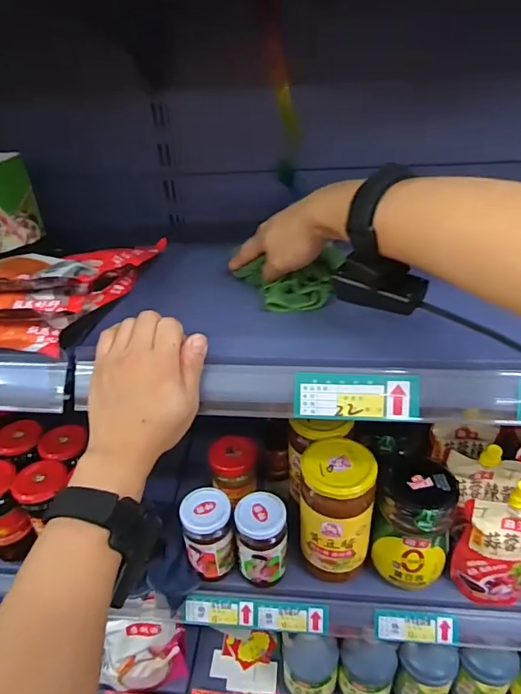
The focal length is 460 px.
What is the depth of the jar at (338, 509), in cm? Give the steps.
Opposite edges: (338, 438), (334, 581)
Physical size ≈ 17.4 cm
Size in pixels = sqrt((338 - 334)^2 + (581 - 438)^2) = 143 px
Distance = focal length * physical size / size in pixels = 460 * 17.4 / 143 = 56.0 cm
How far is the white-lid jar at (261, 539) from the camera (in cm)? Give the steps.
Opposite edges: (259, 491), (265, 586)
Physical size ≈ 11.8 cm
Size in pixels = sqrt((265 - 259)^2 + (586 - 491)^2) = 95 px
Distance = focal length * physical size / size in pixels = 460 * 11.8 / 95 = 57.1 cm
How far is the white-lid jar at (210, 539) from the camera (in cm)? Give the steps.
Opposite edges: (203, 487), (211, 580)
Physical size ≈ 11.6 cm
Size in pixels = sqrt((211 - 203)^2 + (580 - 487)^2) = 93 px
Distance = focal length * physical size / size in pixels = 460 * 11.6 / 93 = 57.4 cm
